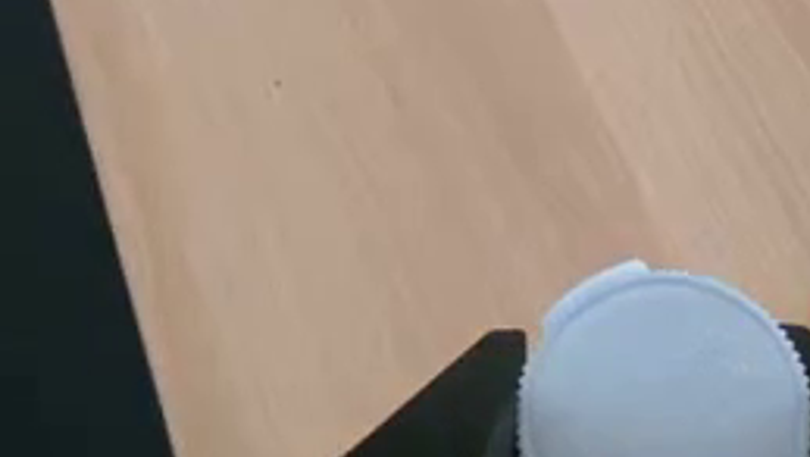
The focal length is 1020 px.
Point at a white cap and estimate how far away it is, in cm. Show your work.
Pixel: (667, 411)
Endpoints: (524, 385), (807, 456)
Size in pixels = sqrt((807 - 524)^2 + (456 - 385)^2) = 292 px
Actual size ≈ 2.5 cm
Distance = focal length * actual size / size in pixels = 1020 * 2.5 / 292 = 8.7 cm
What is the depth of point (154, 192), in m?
0.213
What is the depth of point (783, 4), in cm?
24.1
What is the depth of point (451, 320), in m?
0.207
